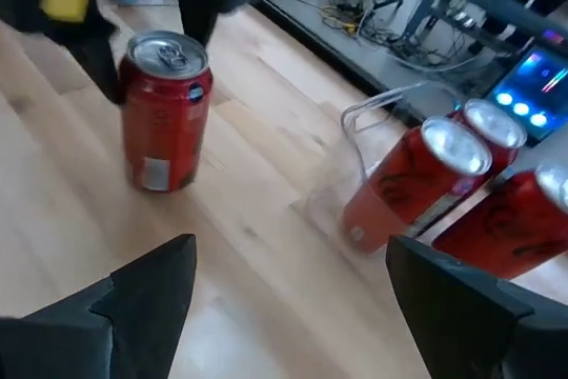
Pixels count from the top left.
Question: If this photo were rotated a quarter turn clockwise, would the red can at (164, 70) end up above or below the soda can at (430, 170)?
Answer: Above.

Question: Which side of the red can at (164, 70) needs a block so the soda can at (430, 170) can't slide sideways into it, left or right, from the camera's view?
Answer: Right.

